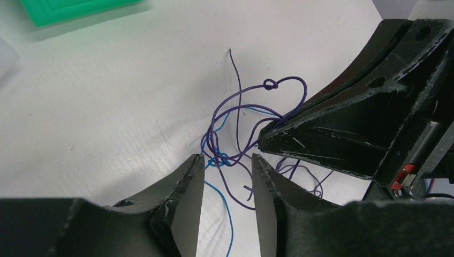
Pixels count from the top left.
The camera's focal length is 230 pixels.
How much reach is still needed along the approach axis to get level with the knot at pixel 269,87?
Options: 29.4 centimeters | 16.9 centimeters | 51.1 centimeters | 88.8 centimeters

16.9 centimeters

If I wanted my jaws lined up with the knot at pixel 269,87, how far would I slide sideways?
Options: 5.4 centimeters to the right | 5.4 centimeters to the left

5.4 centimeters to the right

